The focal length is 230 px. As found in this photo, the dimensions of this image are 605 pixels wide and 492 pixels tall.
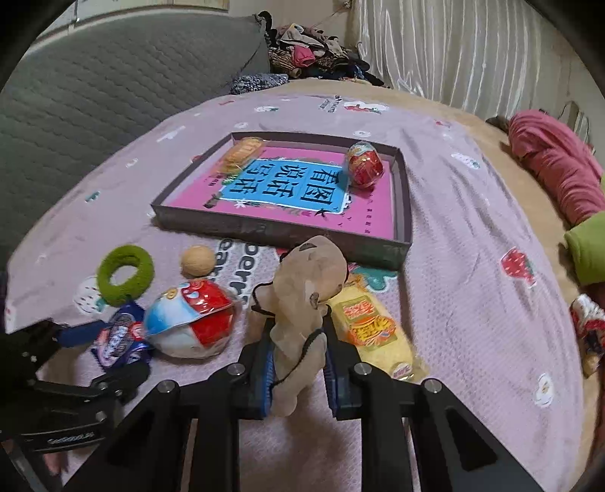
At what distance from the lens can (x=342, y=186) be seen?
0.29 metres

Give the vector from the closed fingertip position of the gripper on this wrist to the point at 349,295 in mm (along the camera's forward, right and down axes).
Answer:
(29, 33, -15)

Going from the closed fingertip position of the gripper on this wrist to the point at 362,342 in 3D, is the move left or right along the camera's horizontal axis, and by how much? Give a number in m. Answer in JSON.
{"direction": "right", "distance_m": 0.036}

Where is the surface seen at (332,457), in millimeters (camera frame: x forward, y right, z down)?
(103, 19, 116)

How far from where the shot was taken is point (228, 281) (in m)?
0.20

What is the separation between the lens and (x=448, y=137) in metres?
0.45

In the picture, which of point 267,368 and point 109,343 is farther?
point 109,343

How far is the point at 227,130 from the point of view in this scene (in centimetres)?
44.2

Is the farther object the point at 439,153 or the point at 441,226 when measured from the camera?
the point at 439,153

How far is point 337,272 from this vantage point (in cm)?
11.5

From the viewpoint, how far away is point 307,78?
4.237 feet

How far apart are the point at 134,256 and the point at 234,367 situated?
209mm

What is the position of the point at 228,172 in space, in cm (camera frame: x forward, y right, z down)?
(31.8, -10.8, -13.9)

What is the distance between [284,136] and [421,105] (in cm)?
87.5

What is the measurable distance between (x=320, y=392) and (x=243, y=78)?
139.0 cm

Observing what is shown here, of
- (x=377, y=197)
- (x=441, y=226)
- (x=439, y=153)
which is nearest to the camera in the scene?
(x=441, y=226)

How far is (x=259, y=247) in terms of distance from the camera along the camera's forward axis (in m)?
0.23

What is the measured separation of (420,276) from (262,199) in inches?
7.86

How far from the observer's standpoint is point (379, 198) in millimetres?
273

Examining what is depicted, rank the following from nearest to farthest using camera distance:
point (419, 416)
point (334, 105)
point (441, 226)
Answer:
1. point (419, 416)
2. point (441, 226)
3. point (334, 105)

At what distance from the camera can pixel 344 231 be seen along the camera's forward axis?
197 millimetres

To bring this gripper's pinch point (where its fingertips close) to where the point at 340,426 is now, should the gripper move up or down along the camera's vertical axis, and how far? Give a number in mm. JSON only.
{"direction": "down", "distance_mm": 63}

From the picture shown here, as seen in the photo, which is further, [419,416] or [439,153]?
[439,153]

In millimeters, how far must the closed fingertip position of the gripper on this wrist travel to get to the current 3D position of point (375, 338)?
46

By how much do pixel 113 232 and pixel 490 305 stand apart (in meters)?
0.46

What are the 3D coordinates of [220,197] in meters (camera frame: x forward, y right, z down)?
(0.286, -0.107, -0.089)

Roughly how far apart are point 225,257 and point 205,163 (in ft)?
0.67
